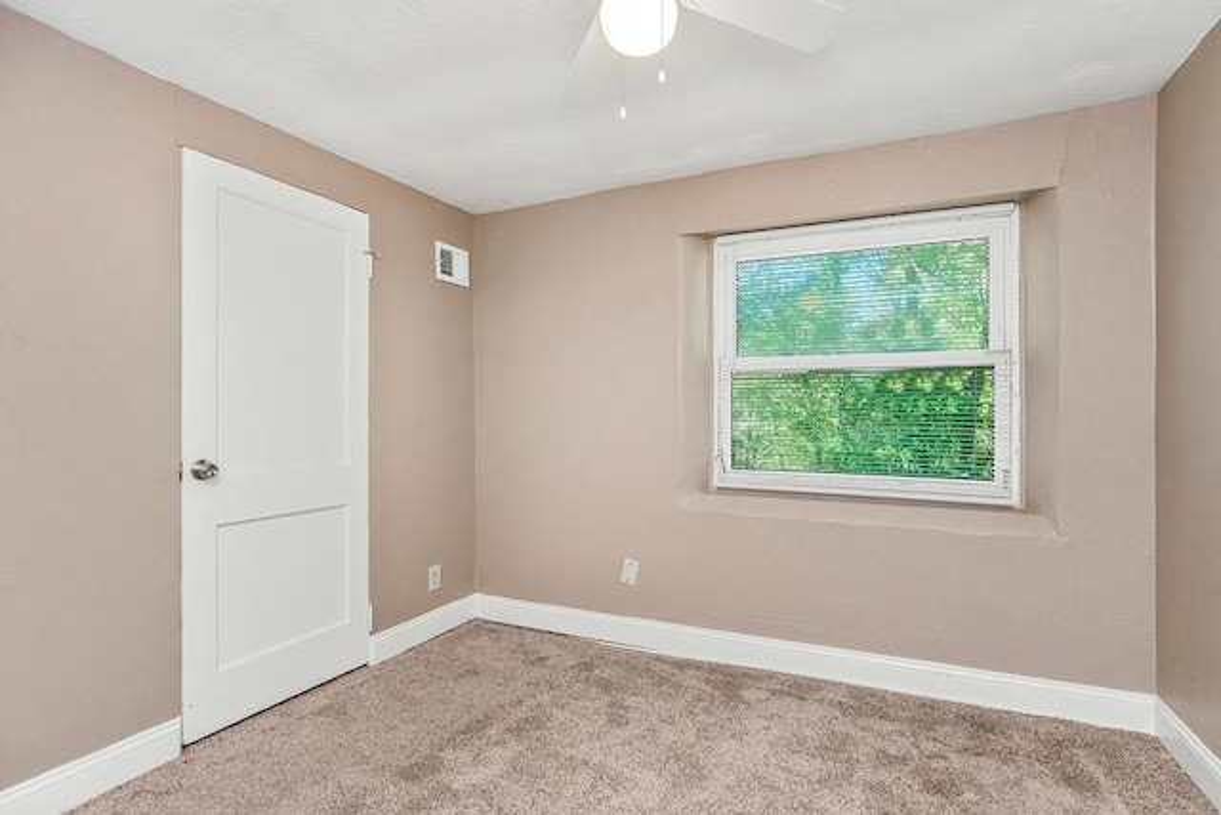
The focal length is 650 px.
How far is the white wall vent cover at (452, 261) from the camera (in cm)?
337.5
